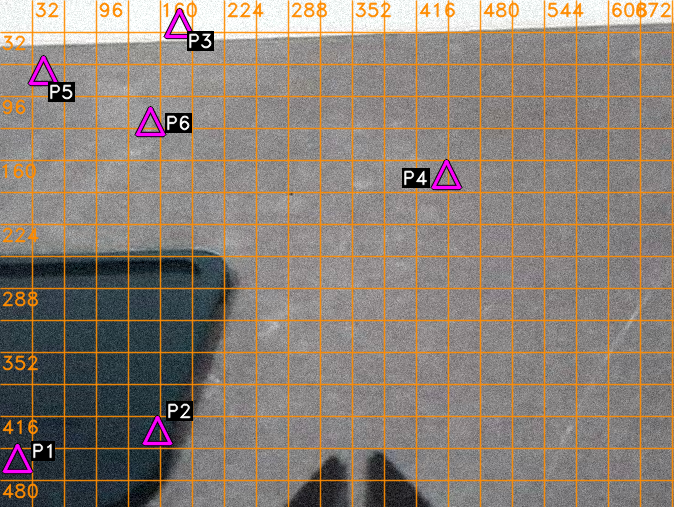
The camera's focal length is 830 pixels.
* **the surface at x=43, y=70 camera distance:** 68 centimetres
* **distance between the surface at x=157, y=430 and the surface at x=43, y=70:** 47 centimetres
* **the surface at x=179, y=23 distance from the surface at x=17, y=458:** 49 centimetres
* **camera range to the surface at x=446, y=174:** 47 centimetres
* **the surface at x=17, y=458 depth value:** 29 centimetres
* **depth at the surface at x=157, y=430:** 30 centimetres
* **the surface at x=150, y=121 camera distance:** 57 centimetres
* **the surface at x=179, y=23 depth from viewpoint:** 71 centimetres
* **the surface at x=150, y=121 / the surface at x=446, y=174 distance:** 22 centimetres
